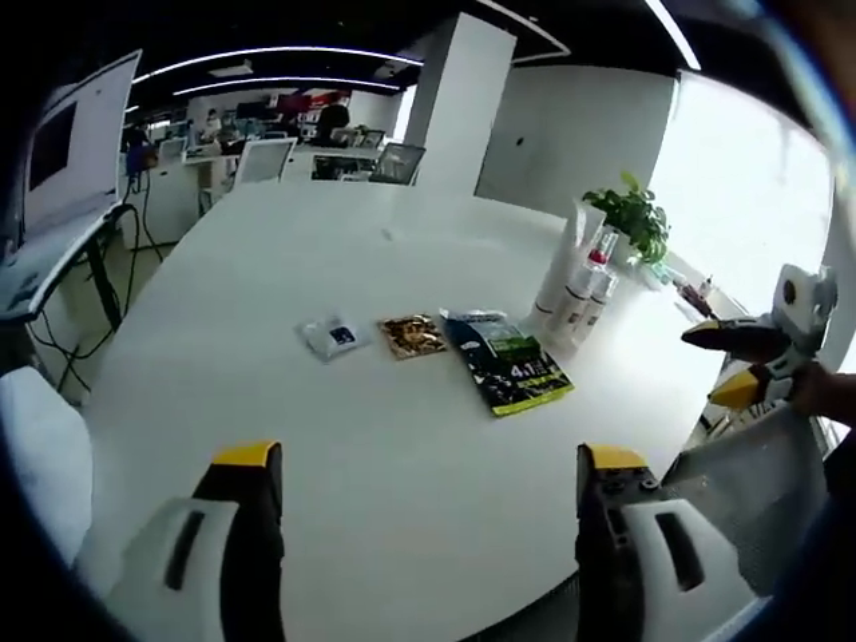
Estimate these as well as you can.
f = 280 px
the gold foil sachet seen at x=411, y=335 width across: 0.063 meters
